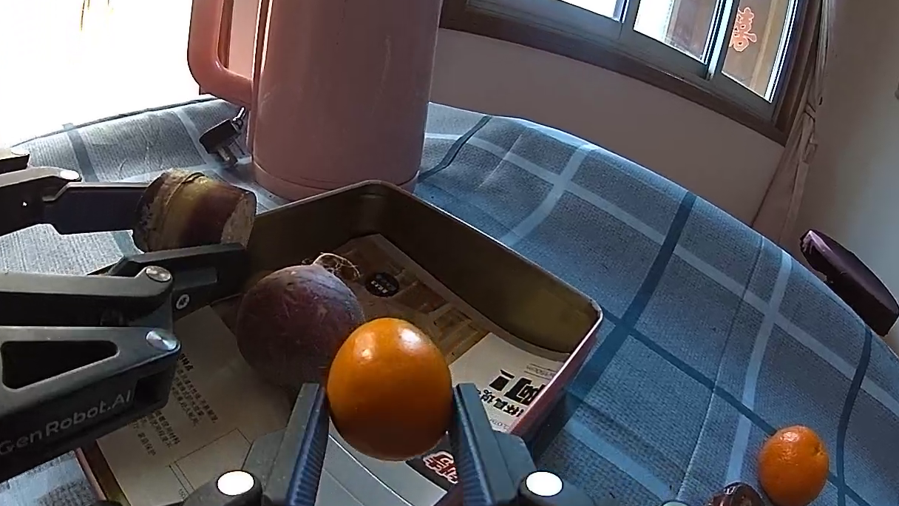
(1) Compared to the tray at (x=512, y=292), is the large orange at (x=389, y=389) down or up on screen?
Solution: down
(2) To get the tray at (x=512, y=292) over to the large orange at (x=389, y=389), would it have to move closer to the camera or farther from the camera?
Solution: closer
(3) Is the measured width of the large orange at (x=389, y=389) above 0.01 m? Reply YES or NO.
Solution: YES
